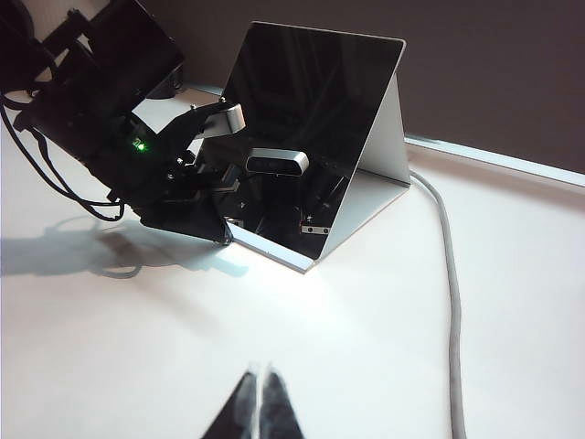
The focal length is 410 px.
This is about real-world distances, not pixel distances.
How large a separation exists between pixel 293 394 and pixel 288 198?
233 millimetres

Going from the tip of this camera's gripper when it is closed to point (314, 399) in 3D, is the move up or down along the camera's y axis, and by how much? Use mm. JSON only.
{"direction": "down", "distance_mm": 74}

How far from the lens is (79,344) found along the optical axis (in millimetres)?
302

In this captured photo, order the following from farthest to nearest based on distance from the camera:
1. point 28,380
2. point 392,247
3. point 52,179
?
point 52,179 > point 392,247 > point 28,380

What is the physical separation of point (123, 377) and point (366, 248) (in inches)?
10.24

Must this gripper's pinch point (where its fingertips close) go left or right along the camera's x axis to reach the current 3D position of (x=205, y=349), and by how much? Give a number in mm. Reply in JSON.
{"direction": "left", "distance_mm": 59}

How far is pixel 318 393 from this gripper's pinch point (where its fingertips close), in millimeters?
185

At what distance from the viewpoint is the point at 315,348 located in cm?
31.4

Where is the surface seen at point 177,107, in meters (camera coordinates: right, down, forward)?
(-0.253, -0.234, 0.874)

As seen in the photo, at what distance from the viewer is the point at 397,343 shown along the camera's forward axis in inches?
12.78

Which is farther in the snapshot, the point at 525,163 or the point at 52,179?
the point at 525,163

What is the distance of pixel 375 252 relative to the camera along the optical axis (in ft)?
1.428

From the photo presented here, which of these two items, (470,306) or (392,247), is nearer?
(470,306)

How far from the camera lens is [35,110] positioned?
0.287m

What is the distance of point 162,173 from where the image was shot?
0.344 m

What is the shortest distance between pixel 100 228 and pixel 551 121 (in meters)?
0.628

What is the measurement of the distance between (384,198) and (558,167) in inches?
12.07

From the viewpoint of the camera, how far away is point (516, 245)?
0.462 meters

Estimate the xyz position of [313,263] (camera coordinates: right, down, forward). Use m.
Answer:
(0.015, 0.044, 0.410)

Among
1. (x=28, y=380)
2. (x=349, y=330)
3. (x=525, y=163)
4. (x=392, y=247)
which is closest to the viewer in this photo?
(x=28, y=380)

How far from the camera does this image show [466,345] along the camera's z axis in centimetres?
32.7

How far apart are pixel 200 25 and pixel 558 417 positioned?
0.939 meters

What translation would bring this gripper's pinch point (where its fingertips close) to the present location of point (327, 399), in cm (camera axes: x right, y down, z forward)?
(2.9, 7.4, 16.5)

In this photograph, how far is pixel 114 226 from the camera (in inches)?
17.64

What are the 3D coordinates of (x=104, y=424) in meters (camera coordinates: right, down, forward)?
(-0.116, 0.123, 0.249)

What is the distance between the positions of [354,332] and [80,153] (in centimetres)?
24.9

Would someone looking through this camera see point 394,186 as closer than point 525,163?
Yes
